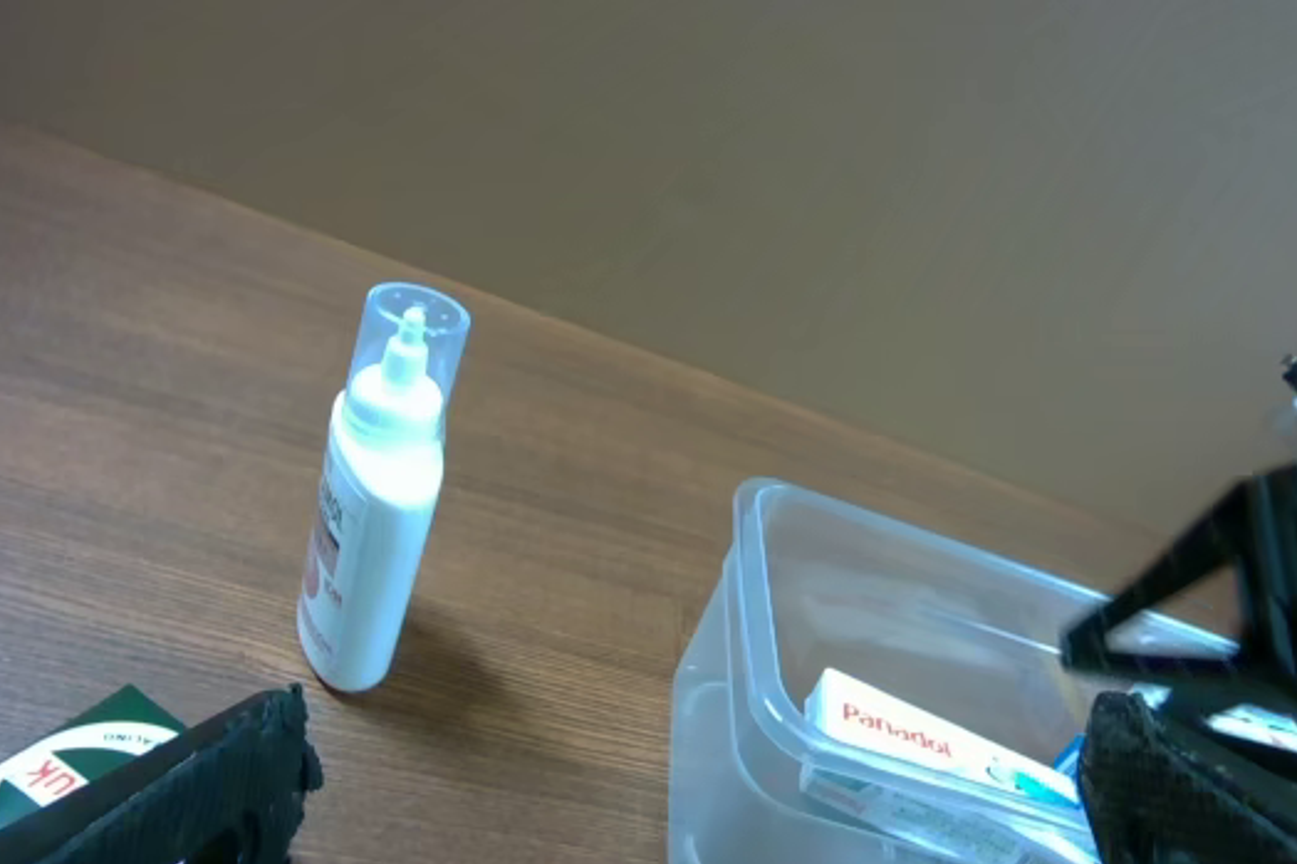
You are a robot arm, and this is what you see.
Query: Measure how far the small white bottle at (387, 417) and the container at (855, 595) are from each other.
A. 21 centimeters B. 11 centimeters
Result: A.
Query: I'm curious how wide the small white bottle at (387, 417) is.
A. 2 centimeters B. 14 centimeters C. 3 centimeters D. 7 centimeters
Result: C.
Query: Who is nearer to the camera, the container at (855, 595) or the small white bottle at (387, 417)?
A. the container B. the small white bottle
Result: B.
